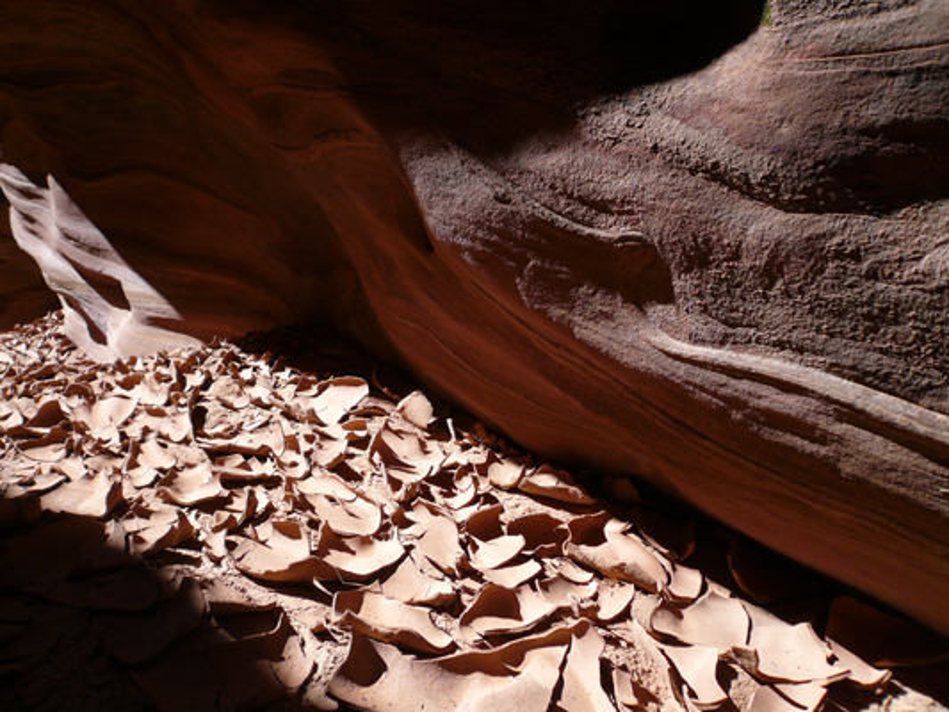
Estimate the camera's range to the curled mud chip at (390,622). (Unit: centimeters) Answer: 77.5
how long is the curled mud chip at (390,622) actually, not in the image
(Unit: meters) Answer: 0.130
